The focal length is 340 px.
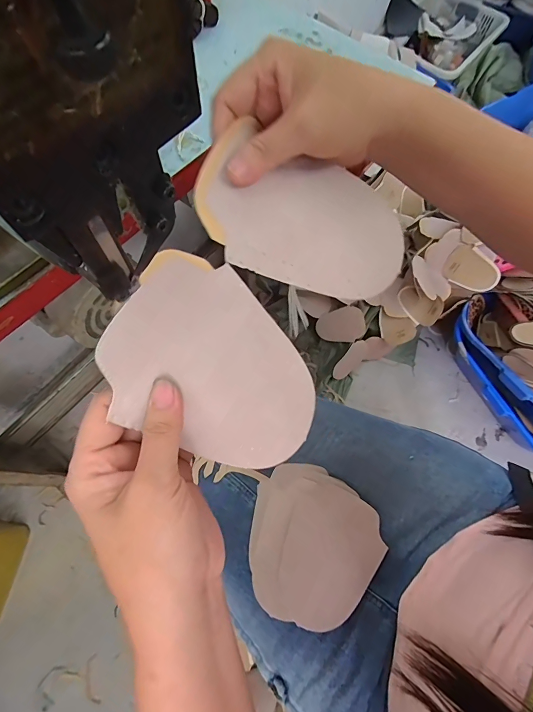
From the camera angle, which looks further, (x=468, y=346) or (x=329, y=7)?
(x=329, y=7)

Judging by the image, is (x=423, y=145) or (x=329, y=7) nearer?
(x=423, y=145)

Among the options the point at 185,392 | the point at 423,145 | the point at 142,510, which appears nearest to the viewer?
the point at 142,510

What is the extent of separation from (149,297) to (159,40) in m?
0.098

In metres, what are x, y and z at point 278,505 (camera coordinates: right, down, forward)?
(0.013, 0.173, 0.400)

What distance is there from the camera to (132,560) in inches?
5.74

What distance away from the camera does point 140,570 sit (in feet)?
0.476

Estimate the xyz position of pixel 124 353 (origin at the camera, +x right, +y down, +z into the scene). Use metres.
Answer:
(-0.069, -0.001, 0.167)

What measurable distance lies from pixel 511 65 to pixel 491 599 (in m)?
2.102

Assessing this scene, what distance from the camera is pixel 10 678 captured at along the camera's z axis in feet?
2.660

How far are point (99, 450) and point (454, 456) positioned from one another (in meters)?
0.411

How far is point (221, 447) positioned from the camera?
20.0 centimetres

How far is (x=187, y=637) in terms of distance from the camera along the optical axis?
0.489 feet

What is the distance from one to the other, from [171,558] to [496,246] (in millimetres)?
323

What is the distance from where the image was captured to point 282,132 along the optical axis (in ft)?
0.620

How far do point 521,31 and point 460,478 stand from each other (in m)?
2.097

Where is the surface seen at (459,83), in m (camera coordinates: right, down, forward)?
(0.761, -1.076, 1.361)

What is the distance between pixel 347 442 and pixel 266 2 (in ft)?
2.157

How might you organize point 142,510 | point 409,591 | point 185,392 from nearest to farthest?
1. point 142,510
2. point 185,392
3. point 409,591

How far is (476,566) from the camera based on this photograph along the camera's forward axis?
1.005 feet

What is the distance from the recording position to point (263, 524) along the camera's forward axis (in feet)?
1.329

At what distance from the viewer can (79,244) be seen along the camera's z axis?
0.126 metres

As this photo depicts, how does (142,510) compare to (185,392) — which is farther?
(185,392)
